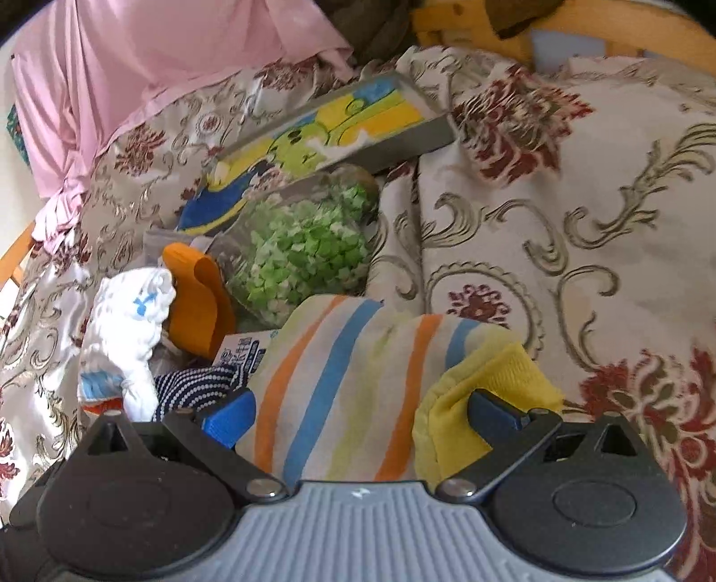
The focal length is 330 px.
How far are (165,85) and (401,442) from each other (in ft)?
3.420

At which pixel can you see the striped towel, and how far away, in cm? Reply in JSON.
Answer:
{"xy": [339, 389], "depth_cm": 16.5}

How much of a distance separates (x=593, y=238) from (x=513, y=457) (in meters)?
0.185

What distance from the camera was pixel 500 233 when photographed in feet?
0.687

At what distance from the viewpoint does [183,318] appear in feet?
0.734

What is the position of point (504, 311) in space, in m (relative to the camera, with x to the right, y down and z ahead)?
(0.080, 0.000, 0.177)

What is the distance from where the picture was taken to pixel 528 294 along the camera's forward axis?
0.179 meters

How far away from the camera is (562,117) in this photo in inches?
7.07

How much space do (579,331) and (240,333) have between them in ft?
0.779

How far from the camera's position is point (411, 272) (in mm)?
221

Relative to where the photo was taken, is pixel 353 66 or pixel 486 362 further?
pixel 353 66

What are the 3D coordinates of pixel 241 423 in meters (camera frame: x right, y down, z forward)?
(-0.046, 0.043, 0.116)

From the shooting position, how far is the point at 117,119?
0.686m

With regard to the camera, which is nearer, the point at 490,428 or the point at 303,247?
the point at 490,428

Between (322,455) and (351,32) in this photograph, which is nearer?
(322,455)

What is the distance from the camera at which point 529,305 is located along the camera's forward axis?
0.175 meters

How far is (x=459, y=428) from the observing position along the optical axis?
127 millimetres

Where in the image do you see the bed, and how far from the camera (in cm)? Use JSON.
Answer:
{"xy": [581, 201], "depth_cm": 18.5}

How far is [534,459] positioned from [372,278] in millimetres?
167
